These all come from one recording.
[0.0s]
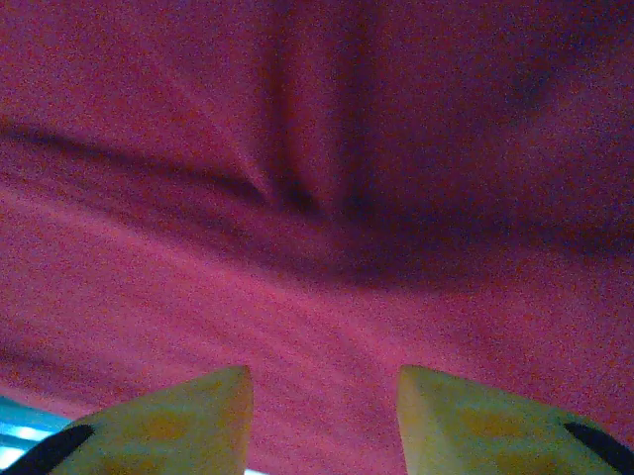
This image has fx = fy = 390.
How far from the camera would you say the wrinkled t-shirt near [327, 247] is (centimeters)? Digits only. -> 13.3
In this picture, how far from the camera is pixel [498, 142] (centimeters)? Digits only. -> 11.3
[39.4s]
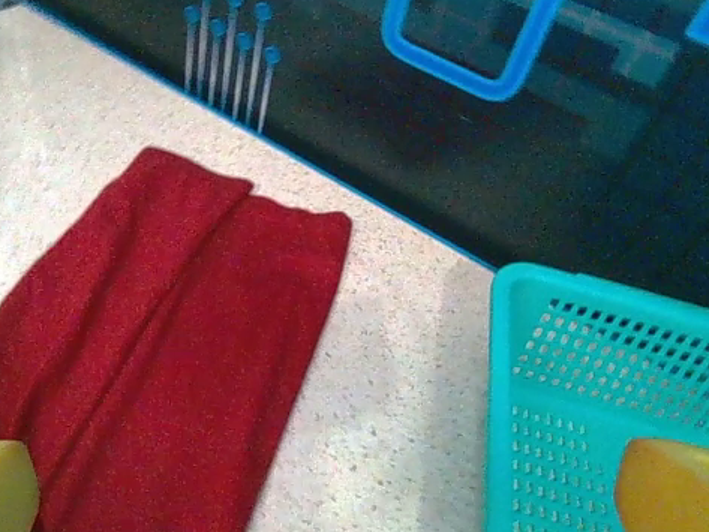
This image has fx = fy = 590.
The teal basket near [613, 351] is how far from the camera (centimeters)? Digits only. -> 45.0
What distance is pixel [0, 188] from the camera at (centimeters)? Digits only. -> 50.2
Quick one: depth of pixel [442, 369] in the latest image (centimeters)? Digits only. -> 47.9
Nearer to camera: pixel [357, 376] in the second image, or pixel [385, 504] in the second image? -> pixel [385, 504] in the second image
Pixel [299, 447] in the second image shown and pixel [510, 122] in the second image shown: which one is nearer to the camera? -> pixel [299, 447] in the second image shown
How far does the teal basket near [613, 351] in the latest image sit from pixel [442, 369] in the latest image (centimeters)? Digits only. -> 12.7
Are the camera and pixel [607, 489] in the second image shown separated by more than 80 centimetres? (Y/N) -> N
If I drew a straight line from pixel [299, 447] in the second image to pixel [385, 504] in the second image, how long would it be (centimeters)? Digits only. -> 6.9
